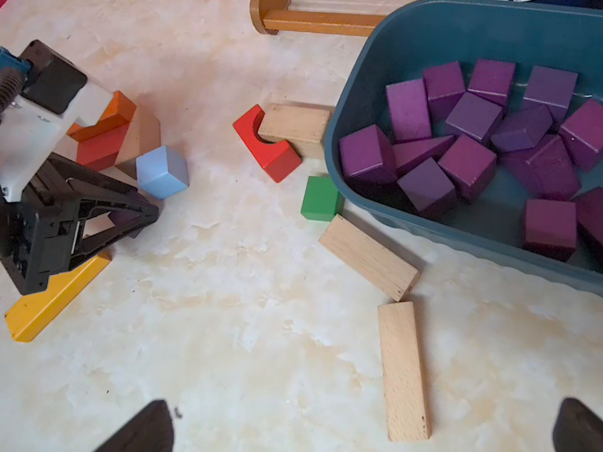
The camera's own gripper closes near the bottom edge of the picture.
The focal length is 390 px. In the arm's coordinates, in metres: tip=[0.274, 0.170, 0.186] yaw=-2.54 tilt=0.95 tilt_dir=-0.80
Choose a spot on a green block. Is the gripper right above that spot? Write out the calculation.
Green block: pixel (323, 202)
Where the gripper would land: (424, 416)
Error right in the picture ≈ -0.069 m
Error up in the picture ≈ 0.138 m
Picture right, in the arm's axes = (cos(yaw), sin(yaw)) = (cos(-2.54), sin(-2.54)) = (-0.824, -0.566)
Picture up, in the arm's axes = (-sin(yaw), cos(yaw)) = (0.566, -0.824)
Move = error right · picture right + error up · picture up = -0.069 · (-0.824, -0.566) + 0.138 · (0.566, -0.824) = (0.135, -0.075) m
Target = tip + move = (0.274, 0.170) + (0.135, -0.075) = (0.409, 0.095) m
Distance to move = √(0.135² + (-0.075)²) = 0.154 m
Lined up (within 0.02 m)? 0.154 ≥ 0.02, so no
